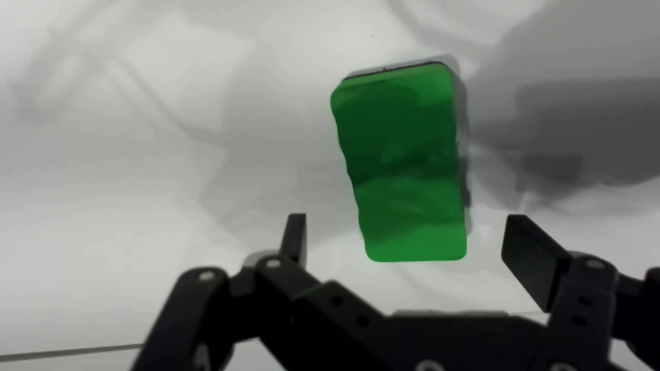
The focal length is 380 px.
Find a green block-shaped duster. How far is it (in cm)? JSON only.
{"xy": [402, 165], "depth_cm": 18.0}
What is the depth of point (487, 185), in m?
0.194
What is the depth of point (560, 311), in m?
0.088
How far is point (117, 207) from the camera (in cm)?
26.1
